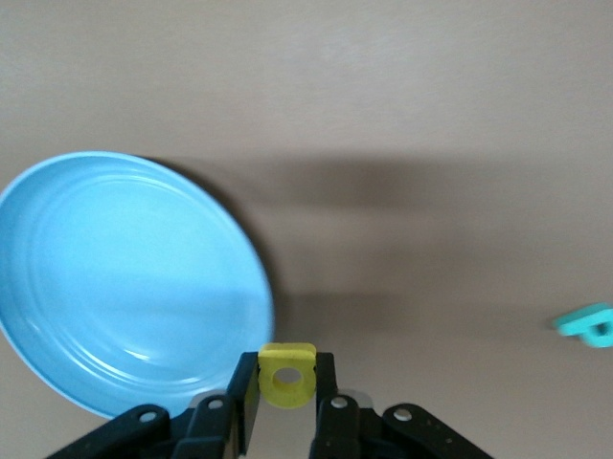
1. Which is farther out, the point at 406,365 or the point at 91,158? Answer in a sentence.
For the point at 406,365 versus the point at 91,158, the deeper object is the point at 406,365.
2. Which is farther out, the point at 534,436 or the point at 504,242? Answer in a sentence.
For the point at 534,436 versus the point at 504,242, the deeper object is the point at 534,436.
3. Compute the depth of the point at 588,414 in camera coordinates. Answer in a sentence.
From the viewpoint of this photo, the point at 588,414 is 24.7cm away.
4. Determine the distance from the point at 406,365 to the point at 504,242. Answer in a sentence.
Taking depth into account, the point at 406,365 and the point at 504,242 are 10.5cm apart.
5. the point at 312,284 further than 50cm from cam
no
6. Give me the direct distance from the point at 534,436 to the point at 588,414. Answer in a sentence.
As the crow flies, the point at 534,436 to the point at 588,414 is 3.7cm.
